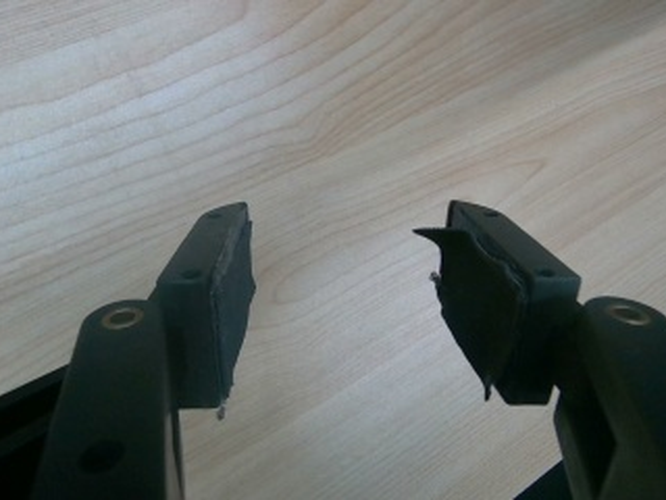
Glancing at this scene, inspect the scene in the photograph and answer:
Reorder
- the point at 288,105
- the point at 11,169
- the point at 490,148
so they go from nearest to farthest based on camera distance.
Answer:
1. the point at 11,169
2. the point at 288,105
3. the point at 490,148

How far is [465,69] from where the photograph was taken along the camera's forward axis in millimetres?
226

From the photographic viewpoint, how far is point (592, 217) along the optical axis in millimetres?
235

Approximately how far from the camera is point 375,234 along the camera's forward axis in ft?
0.664

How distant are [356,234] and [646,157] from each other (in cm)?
17.4

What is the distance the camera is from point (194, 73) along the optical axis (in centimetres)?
18.9

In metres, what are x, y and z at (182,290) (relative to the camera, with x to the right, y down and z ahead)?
(-0.026, 0.007, 0.078)

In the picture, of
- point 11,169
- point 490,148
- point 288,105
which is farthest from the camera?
point 490,148

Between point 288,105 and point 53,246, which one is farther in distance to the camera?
point 288,105

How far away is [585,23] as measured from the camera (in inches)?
9.87

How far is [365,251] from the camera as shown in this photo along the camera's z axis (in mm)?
200

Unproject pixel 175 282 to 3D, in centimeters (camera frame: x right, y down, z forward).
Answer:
(-2.7, 0.6, 7.8)

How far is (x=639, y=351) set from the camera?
2.67 inches

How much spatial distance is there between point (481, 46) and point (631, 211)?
0.385 feet

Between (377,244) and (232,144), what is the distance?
0.077 metres

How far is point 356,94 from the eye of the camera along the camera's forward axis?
0.209 metres

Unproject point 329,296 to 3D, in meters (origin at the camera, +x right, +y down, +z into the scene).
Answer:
(-0.002, 0.020, 0.193)

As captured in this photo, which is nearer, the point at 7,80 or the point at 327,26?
the point at 7,80

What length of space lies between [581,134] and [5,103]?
0.878 feet

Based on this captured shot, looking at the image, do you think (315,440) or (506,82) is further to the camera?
(506,82)

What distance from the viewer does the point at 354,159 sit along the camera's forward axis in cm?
20.4

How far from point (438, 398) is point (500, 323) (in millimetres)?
124

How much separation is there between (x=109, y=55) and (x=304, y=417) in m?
0.169
